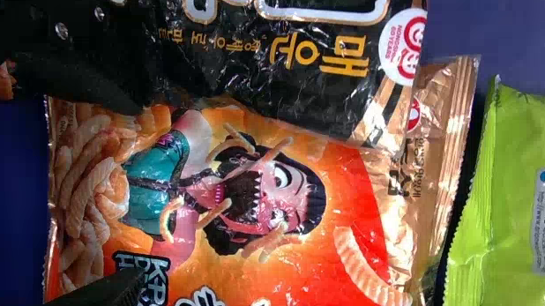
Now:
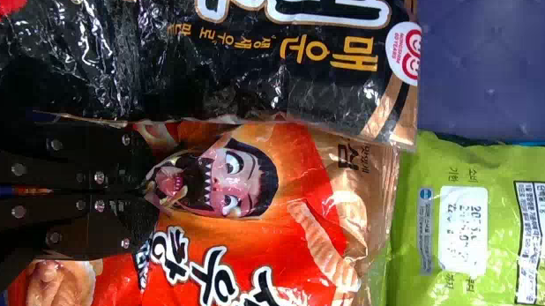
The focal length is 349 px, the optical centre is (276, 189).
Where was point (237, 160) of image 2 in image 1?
moved
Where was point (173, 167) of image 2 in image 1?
moved
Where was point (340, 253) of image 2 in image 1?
moved
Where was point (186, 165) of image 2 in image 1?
moved
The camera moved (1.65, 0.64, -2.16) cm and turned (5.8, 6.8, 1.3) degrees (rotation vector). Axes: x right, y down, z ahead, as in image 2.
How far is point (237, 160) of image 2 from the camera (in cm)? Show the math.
Same point in image 1: it moved, so can't triangulate
Estimated depth ≈ 13.8 cm
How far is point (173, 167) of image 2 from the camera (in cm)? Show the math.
Same point in image 1: it moved, so can't triangulate
Estimated depth ≈ 14.3 cm
